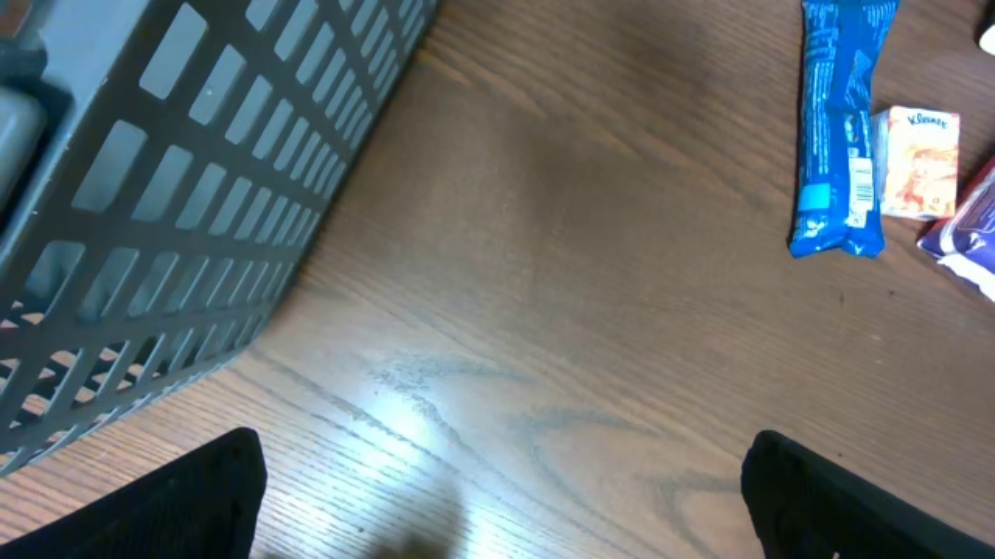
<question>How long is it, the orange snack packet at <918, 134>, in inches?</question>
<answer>3.0 inches.</answer>
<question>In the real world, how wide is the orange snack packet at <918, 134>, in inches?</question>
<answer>2.1 inches.</answer>
